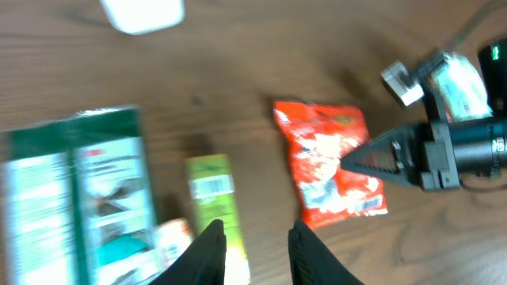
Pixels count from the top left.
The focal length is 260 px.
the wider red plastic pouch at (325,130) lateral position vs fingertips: right by 3.5 inches
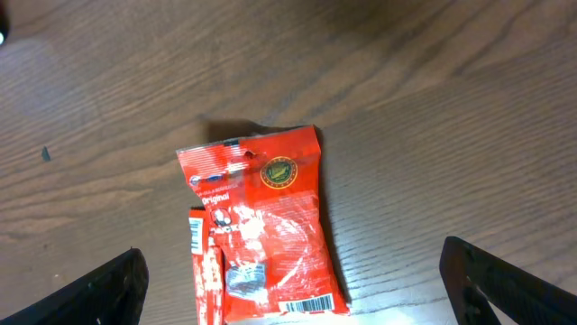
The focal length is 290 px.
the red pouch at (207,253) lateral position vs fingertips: left by 2.9 inches
